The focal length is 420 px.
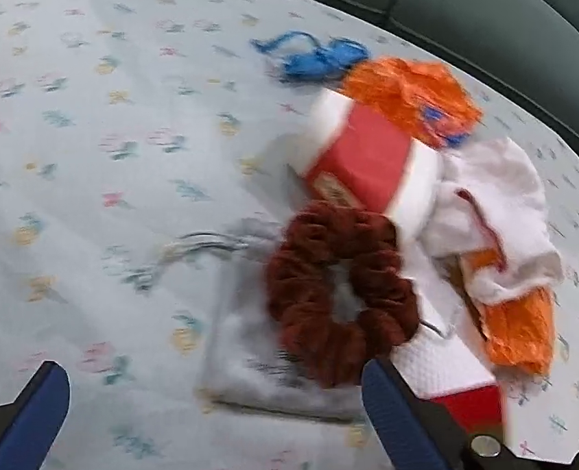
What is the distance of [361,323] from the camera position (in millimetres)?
188

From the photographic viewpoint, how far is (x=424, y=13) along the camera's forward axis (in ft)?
2.199

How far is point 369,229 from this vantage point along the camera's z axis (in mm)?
205

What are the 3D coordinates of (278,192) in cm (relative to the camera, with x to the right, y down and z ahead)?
(-0.6, -2.5, 24.7)

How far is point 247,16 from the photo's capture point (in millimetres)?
334

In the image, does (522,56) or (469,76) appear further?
(522,56)

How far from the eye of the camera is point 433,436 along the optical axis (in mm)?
78

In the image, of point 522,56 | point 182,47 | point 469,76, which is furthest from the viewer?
point 522,56

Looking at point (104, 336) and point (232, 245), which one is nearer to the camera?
point (104, 336)

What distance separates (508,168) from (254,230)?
0.171 m

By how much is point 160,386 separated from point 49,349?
54 mm

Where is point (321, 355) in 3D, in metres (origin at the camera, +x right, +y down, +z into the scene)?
(0.015, 0.053, 0.181)

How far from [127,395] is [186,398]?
0.027 meters

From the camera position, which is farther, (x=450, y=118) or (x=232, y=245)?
(x=450, y=118)

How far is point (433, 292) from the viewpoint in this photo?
0.246 meters

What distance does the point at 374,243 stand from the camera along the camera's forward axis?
0.670 feet

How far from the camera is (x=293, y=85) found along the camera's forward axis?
0.986 feet

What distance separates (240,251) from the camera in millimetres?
220

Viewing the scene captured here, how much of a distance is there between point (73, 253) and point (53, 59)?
0.159 metres

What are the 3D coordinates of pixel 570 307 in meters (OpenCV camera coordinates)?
(0.232, 0.056, 0.285)

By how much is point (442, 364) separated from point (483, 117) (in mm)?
253

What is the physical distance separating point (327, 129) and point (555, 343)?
227 millimetres

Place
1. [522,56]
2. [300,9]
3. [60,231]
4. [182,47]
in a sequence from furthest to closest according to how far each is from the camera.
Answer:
[522,56] → [300,9] → [182,47] → [60,231]
